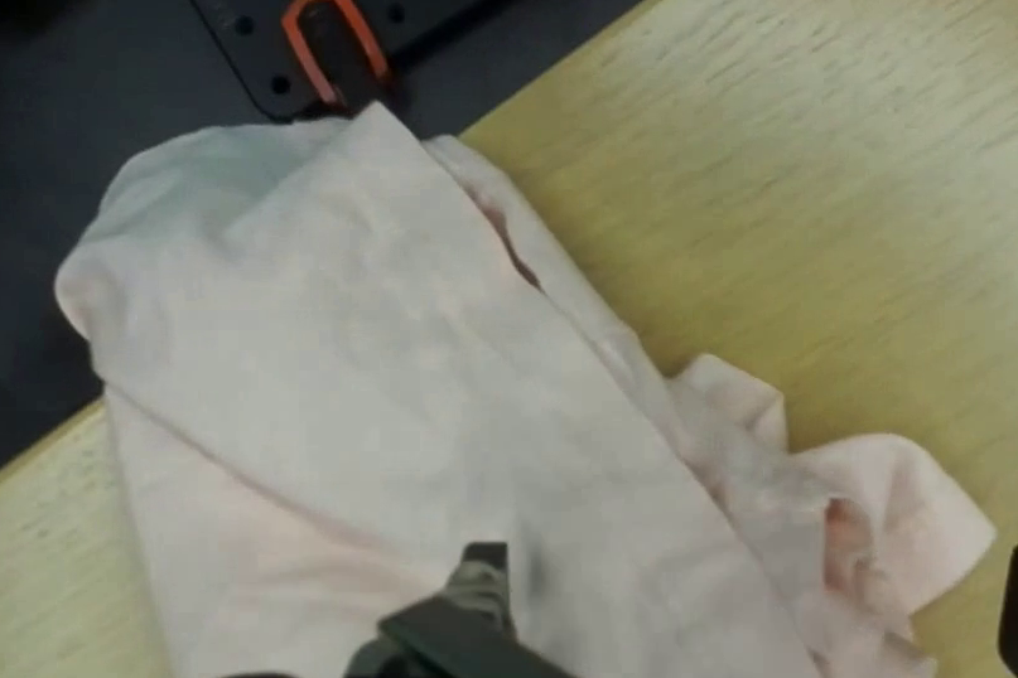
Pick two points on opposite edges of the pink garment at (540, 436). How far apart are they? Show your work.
Physical size ≈ 20.3 cm
Endpoints: (98, 371), (968, 499)
Apparent size = √((968 - 98)² + (499 - 371)²) = 879 px
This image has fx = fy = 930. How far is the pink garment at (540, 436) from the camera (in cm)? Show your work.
Depth = focal length · physical size / apparent size = 930 · 20.3 / 879 = 21.5 cm
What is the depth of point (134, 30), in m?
0.363
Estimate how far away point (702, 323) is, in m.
0.226
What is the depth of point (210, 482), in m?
0.210
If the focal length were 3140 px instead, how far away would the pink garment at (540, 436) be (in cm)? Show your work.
Depth = focal length · physical size / apparent size = 3140 · 20.3 / 879 = 72.5 cm
